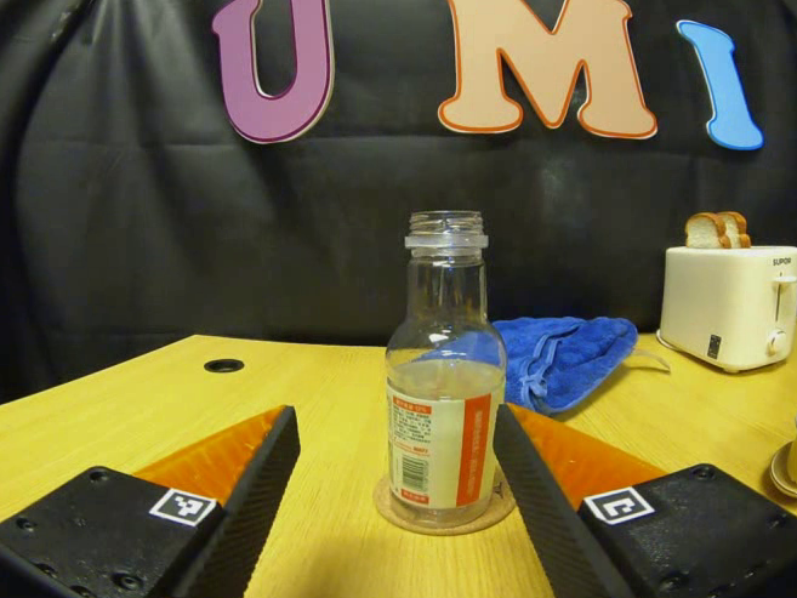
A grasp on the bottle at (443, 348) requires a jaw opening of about 0.051 m.
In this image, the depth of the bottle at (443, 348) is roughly 0.157 m.
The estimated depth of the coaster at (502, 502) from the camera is 0.173 m.
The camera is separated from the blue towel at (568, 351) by 0.343 m.
